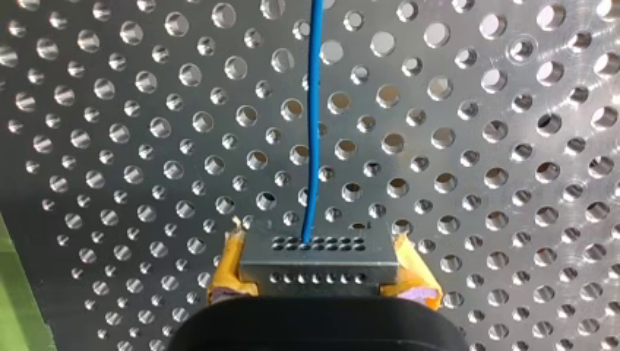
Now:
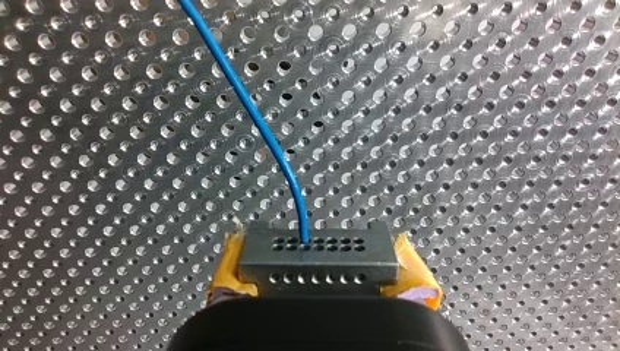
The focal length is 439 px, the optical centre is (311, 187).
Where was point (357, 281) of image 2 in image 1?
moved
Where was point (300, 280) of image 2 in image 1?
moved
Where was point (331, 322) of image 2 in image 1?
on the gripper
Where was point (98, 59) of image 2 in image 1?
out of view
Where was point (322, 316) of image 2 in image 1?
on the gripper
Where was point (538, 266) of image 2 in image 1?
out of view
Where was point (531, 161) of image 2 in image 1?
out of view
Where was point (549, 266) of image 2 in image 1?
out of view
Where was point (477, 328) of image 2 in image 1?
out of view
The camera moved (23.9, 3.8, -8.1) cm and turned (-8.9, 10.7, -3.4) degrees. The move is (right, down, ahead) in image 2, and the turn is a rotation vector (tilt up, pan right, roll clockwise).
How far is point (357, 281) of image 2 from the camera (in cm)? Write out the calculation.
In image 1: it moved, so can't triangulate
Depth by eye ≈ 11.2 cm
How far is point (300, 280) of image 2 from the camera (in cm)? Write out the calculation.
In image 1: it moved, so can't triangulate
Depth by eye ≈ 11.3 cm
